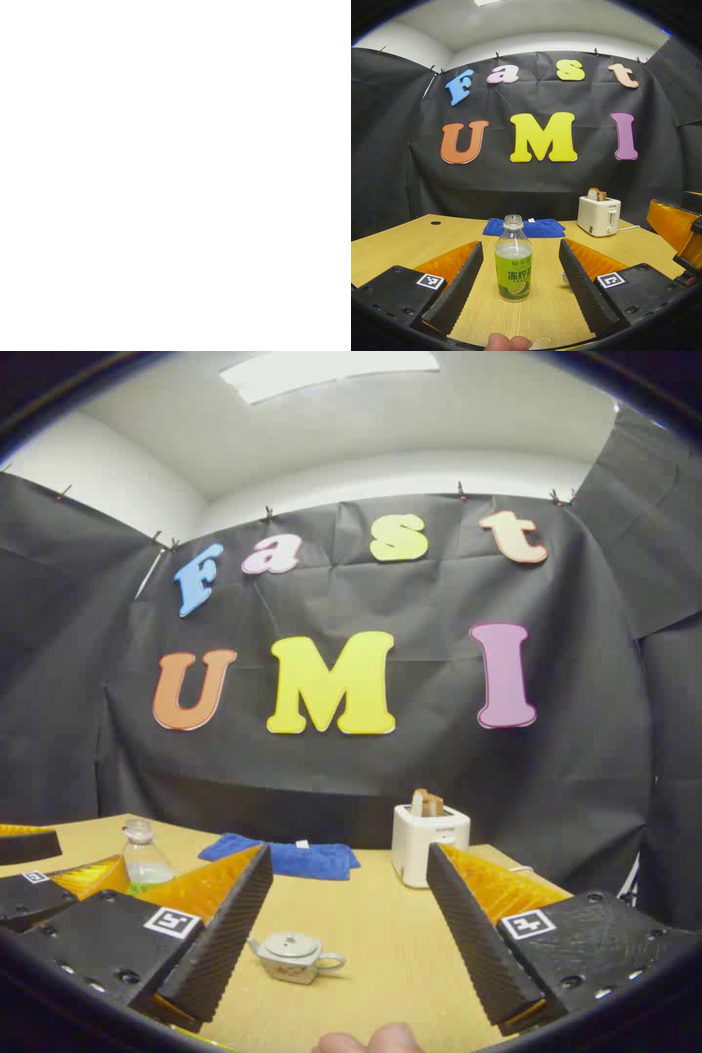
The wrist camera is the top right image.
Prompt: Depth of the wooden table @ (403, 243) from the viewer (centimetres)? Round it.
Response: The depth is 34 cm.

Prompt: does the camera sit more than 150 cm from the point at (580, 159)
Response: Nope.

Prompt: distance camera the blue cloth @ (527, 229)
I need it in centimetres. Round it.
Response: It's roughly 57 cm from the lens.

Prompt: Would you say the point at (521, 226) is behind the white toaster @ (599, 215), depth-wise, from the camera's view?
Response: Nope.

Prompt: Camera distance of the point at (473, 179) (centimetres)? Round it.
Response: 74 cm.

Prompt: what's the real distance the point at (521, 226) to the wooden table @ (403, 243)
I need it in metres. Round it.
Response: Approximately 0.45 m.

